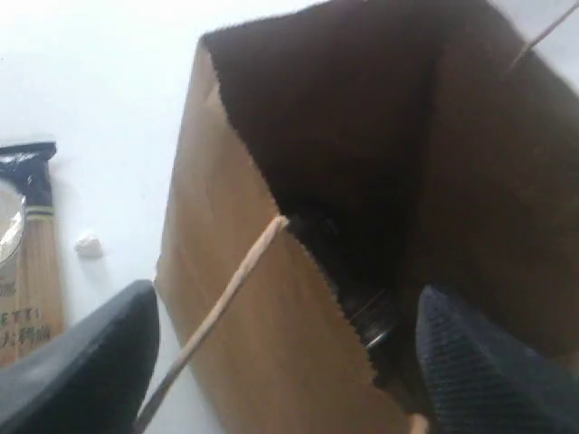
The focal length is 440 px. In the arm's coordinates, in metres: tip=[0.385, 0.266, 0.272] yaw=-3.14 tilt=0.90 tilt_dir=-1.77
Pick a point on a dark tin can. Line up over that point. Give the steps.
Dark tin can: pixel (375, 320)
Going straight down, the gripper lands at: (191, 406)
Error right in the picture ≈ 0.015 m
Error up in the picture ≈ -0.006 m (measured in the arm's xy plane; from this camera angle, the point appears above the landing spot)
Picture right, in the arm's axes = (cos(yaw), sin(yaw)) = (cos(-3.14), sin(-3.14)) = (-1.000, -0.002)
Picture up, in the arm's axes = (-sin(yaw), cos(yaw)) = (0.002, -1.000)
Move = error right × picture right + error up × picture up = 0.015 × (-1.000, -0.002) + (-0.006) × (0.002, -1.000) = (-0.015, 0.006) m
Goal = tip + move = (0.385, 0.266) + (-0.015, 0.006) = (0.370, 0.272) m
Distance to move = √((-0.015)² + 0.006²) = 0.016 m
Lined up already (within 0.02 m)? 0.016 < 0.02, so yes
